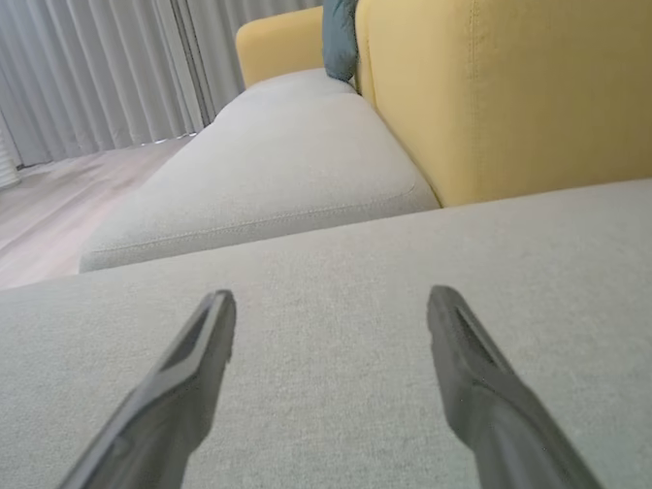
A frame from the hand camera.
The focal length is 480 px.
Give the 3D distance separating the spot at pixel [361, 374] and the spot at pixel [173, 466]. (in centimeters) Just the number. 20.2
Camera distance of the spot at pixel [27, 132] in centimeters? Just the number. 382.2
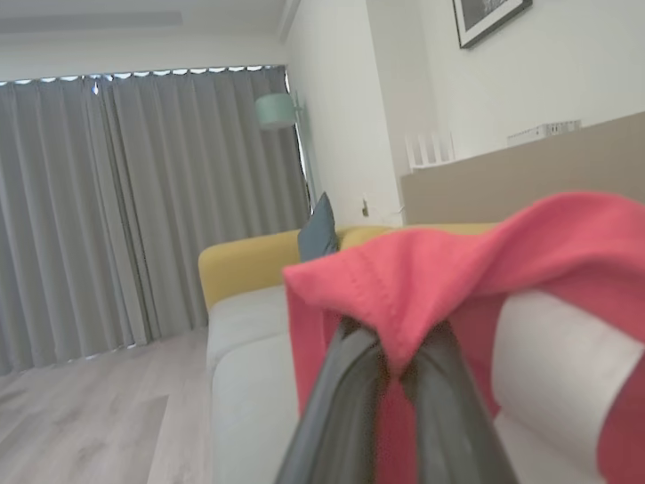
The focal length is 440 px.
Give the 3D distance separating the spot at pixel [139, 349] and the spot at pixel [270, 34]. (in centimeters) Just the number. 277.3
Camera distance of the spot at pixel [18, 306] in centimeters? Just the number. 346.0
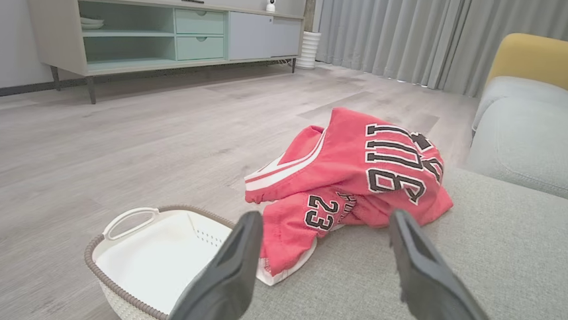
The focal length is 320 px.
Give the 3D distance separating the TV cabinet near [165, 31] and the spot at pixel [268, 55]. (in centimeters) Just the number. 97.6
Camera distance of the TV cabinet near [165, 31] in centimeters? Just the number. 207.4
